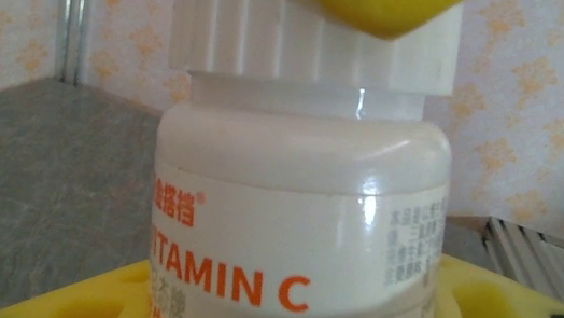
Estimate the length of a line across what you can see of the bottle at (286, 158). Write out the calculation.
Physical size ≈ 4.2 cm
Edge pixels: (157, 149), (449, 171)
Size in the image = √((449 − 157)² + (171 − 149)²) = 293 px
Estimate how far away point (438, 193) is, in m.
0.06
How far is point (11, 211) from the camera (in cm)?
39.4
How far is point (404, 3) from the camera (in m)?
0.04
